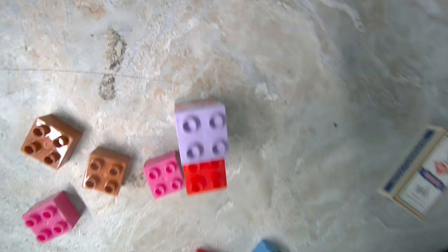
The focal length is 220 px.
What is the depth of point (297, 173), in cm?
23.3
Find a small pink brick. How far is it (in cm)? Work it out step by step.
Position in the image: (52, 217)
Edges: (40, 202), (62, 234)
Size in pixels = √((62 - 40)² + (234 - 202)²) = 39 px
Actual size ≈ 3.4 cm
Depth = focal length × actual size / size in pixels = 220 × 3.4 / 39 = 19.2 cm
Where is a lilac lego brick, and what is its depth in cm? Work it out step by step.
Position in the image: (199, 116)
Edges: (177, 134), (227, 128)
Size in pixels = √((227 - 177)² + (134 - 128)²) = 50 px
Actual size ≈ 3.5 cm
Depth = focal length × actual size / size in pixels = 220 × 3.5 / 50 = 15.4 cm
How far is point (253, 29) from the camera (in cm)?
19.1
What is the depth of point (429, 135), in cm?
23.6
